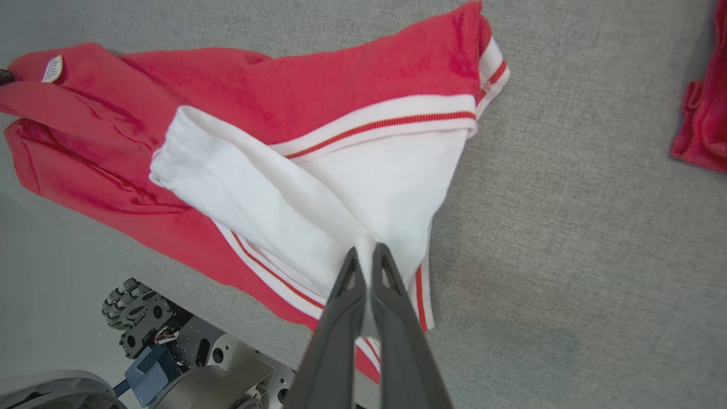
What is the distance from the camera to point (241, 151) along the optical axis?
0.159m

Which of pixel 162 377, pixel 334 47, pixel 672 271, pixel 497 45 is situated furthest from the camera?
pixel 162 377

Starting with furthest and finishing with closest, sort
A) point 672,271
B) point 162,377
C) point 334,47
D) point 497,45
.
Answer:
point 162,377, point 334,47, point 497,45, point 672,271

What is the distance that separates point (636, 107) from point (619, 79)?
17 millimetres

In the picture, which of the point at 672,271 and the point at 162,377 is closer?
the point at 672,271

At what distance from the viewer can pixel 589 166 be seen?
0.142 meters

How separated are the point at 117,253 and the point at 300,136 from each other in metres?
0.231

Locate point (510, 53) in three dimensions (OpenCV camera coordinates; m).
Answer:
(0.084, -0.099, 0.156)

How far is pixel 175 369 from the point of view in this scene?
325 millimetres

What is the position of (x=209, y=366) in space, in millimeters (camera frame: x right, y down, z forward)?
(-172, 156, 309)

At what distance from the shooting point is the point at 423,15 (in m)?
0.171

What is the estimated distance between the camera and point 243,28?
0.217m

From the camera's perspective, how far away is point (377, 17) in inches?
7.13

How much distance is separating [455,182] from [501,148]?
0.030 metres

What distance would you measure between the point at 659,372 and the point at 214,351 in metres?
0.375

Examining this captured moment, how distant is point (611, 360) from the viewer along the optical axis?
136 millimetres

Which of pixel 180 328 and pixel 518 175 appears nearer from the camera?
pixel 518 175

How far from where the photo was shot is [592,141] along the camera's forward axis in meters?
0.142

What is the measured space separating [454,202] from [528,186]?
40 millimetres

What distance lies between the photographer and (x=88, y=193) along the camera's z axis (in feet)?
0.749

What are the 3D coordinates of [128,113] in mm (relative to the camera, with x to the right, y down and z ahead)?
(-185, -90, 215)

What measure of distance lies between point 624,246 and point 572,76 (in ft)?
0.305

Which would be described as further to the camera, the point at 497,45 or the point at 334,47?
the point at 334,47
